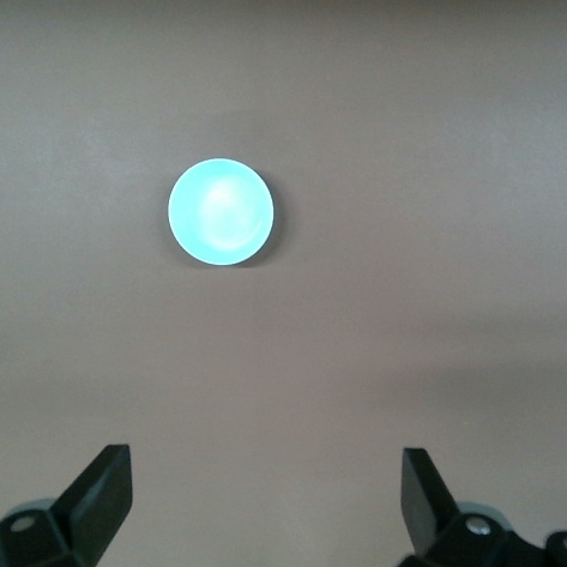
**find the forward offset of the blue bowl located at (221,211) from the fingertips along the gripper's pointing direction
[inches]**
I'd say 16.2in.

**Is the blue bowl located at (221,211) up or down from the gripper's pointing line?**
The gripper should go up.

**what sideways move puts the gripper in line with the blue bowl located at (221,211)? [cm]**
About 8.2cm to the left, I think.

